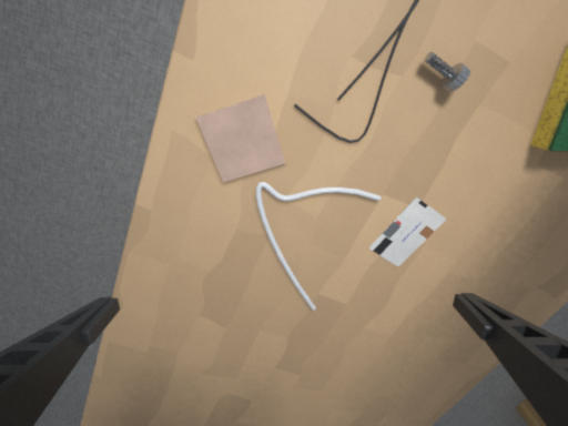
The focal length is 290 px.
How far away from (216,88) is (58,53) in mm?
887

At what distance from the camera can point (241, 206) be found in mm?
340

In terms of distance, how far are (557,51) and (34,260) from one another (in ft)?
5.123

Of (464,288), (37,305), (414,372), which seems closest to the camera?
(464,288)

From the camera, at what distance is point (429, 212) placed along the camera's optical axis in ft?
1.162

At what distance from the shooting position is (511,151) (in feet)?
1.069

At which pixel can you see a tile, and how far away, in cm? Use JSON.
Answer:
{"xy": [242, 139], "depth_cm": 30.2}

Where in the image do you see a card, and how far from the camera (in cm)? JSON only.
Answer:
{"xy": [407, 232], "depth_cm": 36.5}

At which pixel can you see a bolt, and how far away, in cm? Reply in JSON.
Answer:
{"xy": [448, 73], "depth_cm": 27.3}

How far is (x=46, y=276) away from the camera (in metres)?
1.184

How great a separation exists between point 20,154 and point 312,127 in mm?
1130

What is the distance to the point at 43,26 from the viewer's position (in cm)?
81.5

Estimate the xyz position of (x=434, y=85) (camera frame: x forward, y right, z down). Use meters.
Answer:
(0.292, 0.151, -0.128)

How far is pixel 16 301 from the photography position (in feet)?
4.041

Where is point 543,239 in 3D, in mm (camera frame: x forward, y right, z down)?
(381, 340, 34)

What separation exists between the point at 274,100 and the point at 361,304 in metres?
0.300

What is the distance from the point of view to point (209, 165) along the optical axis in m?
0.317

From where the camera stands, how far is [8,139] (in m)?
0.943

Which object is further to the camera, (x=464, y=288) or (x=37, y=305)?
(x=37, y=305)

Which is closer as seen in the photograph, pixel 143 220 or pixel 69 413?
pixel 143 220
